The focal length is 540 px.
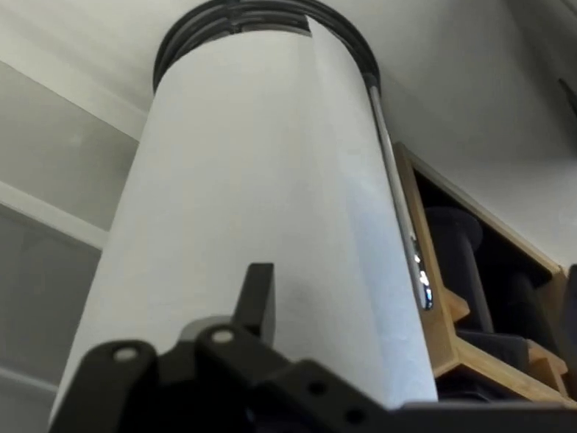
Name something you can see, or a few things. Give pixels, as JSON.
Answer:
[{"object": "thin white paper towel sheet", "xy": [372, 199]}]

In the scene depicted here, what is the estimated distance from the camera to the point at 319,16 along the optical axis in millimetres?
351

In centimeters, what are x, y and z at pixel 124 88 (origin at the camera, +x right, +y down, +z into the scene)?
(-12.0, -9.3, 40.2)

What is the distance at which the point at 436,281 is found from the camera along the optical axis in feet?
1.065

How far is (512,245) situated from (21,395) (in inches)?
16.24

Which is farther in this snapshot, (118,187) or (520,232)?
(520,232)

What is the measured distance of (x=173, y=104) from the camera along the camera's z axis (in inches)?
11.21

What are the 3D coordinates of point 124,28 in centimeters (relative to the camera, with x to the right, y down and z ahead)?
(-11.0, -12.7, 37.1)

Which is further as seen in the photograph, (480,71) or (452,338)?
(480,71)

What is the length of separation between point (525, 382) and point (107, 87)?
34.9cm

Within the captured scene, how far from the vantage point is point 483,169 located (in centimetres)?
45.4

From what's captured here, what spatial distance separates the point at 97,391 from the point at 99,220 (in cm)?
28.1

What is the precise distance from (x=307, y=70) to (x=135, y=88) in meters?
0.170

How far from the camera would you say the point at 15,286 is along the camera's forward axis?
1.030ft

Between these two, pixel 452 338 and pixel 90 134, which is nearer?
pixel 452 338

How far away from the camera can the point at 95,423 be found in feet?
0.294

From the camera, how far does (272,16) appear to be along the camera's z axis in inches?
13.37

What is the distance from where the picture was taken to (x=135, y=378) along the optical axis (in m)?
0.100
